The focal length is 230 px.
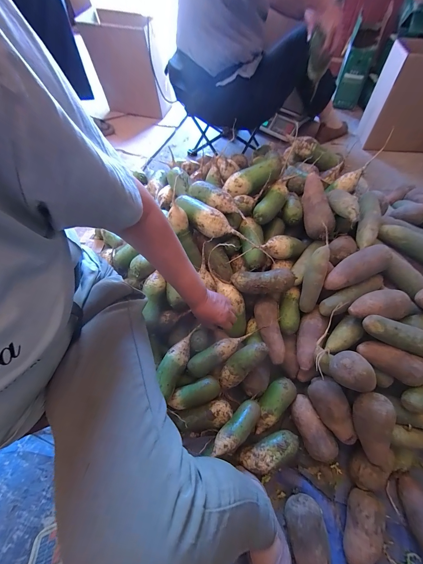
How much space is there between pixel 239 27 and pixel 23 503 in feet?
4.47

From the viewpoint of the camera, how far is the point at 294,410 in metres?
0.52

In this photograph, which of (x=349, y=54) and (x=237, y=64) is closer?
(x=237, y=64)

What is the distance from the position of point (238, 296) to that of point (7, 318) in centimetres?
48.6

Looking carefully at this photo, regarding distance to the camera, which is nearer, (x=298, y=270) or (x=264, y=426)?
(x=264, y=426)

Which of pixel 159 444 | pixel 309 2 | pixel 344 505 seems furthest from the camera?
pixel 309 2

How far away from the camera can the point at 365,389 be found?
0.42 m

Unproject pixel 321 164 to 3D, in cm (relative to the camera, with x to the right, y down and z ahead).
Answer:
(43.6, -44.4, 92.5)

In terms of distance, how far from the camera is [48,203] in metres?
0.18

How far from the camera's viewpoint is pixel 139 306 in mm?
383

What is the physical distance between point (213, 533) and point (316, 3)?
3.424 ft

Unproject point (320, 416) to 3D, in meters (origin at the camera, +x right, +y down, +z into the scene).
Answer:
(0.256, 0.317, 0.481)

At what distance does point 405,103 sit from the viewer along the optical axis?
1073 mm

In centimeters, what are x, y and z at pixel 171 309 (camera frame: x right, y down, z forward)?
(-10.3, 8.4, 62.7)

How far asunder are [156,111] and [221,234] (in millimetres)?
1096

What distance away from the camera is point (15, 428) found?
0.27 m

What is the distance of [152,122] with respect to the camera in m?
1.38

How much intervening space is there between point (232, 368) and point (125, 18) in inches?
57.77

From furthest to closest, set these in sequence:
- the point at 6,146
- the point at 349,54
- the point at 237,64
the point at 349,54 → the point at 237,64 → the point at 6,146

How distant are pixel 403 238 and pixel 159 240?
616 millimetres

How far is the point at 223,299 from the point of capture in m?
0.52

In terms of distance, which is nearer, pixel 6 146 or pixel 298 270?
pixel 6 146

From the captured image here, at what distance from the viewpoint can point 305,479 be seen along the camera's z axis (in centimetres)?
47.2
